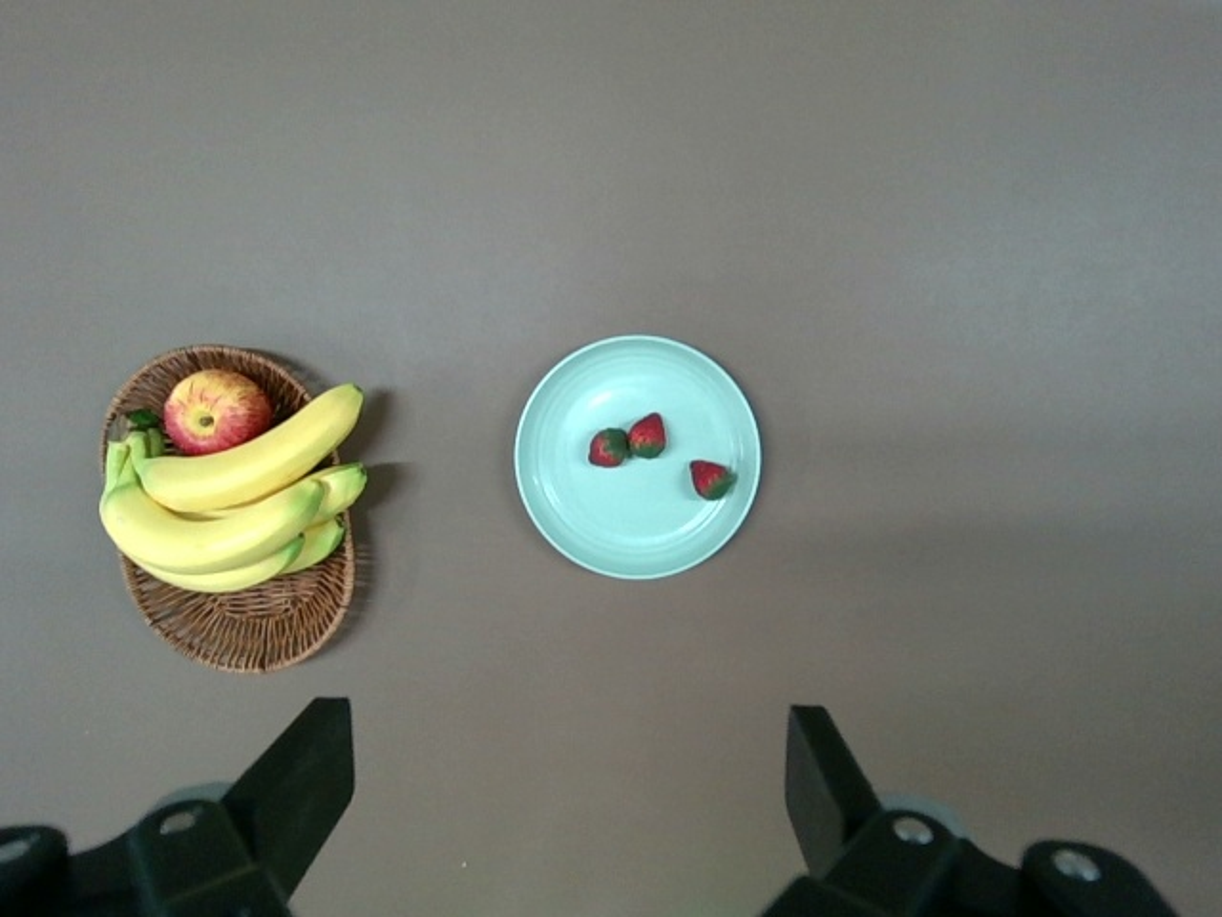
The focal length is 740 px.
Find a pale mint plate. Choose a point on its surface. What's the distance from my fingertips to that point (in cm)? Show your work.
Where the fingertips would meet: at (570, 746), depth ~ 16.4 cm
Pale mint plate: at (634, 520), depth ~ 62.5 cm
Forward = object depth - fingertip depth = 62.5 - 16.4 = 46.1 cm
Right of the fingertips ~ 2.5 cm
Down from the fingertips ~ -1.7 cm
Straight-line distance = sqrt(forward**2 + right**2 + down**2) = sqrt(46.1**2 + 2.5**2 + (-1.7)**2) = 46.2 cm
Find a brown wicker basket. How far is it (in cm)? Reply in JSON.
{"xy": [273, 625], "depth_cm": 65.2}
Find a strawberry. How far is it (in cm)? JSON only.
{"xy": [646, 438], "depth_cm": 58.9}
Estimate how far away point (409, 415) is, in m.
0.63
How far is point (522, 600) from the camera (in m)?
0.65
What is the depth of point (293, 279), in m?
0.62
